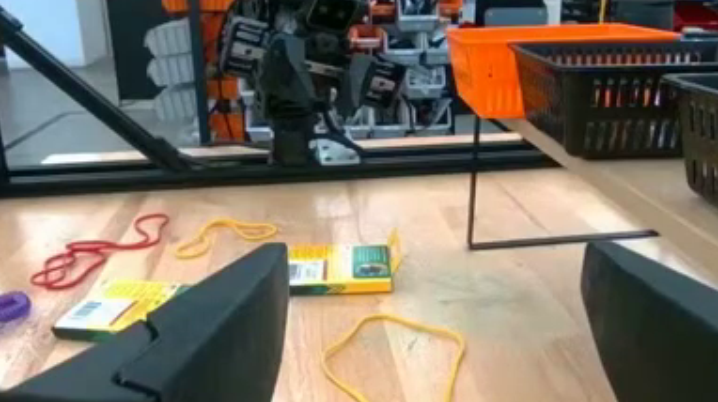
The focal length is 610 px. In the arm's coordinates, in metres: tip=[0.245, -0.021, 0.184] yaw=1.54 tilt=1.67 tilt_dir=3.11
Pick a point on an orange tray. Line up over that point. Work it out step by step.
Orange tray: pixel (482, 55)
Where the gripper would land: below the picture
Error right in the picture ~ 0.063 m
Error up in the picture ~ 0.341 m
Picture right, in the arm's axes = (cos(yaw), sin(yaw)) = (cos(1.54), sin(1.54)) = (0.031, 1.000)
Picture up, in the arm's axes = (-sin(yaw), cos(yaw)) = (-1.000, 0.031)
Move = error right * picture right + error up * picture up = 0.063 * (0.031, 1.000) + 0.341 * (-1.000, 0.031) = (-0.339, 0.074) m
New position = tip + move = (0.245, -0.021) + (-0.339, 0.074) = (-0.094, 0.053) m
Length of the move = sqrt((-0.339)**2 + 0.074**2) = 0.347 m
Lined up before moving (within 0.02 m)? 0.347 >= 0.02, so no
